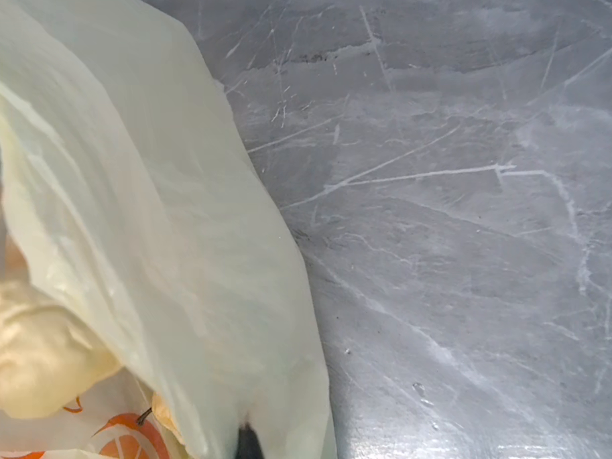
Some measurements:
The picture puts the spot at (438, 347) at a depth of 273 mm.
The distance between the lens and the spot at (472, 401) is 272 mm.
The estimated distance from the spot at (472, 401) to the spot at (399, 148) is 137 mm.
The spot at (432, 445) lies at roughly 276 mm from the camera.
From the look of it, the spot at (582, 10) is 255 mm from the camera.
